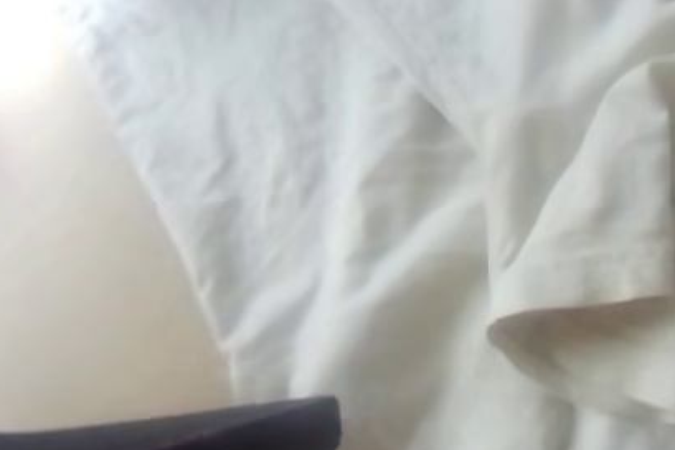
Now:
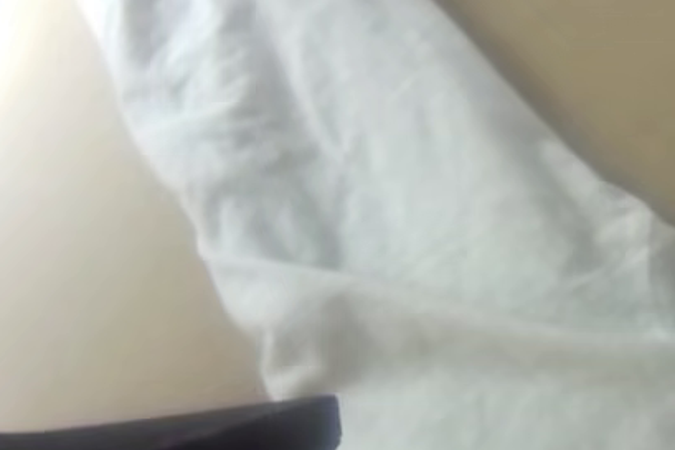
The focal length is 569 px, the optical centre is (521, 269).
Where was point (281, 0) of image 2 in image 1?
out of view
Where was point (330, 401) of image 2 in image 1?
on the gripper
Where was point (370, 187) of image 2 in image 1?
out of view
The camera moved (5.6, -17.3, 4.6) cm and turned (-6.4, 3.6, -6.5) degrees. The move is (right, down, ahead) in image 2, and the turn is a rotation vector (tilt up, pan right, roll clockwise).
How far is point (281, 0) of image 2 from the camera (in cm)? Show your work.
Match in image 1: out of view, so can't triangulate
Depth ≈ 23.4 cm
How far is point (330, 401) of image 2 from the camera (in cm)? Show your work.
Match in image 1: it moves with the camera, so can't triangulate
Depth ≈ 10.5 cm
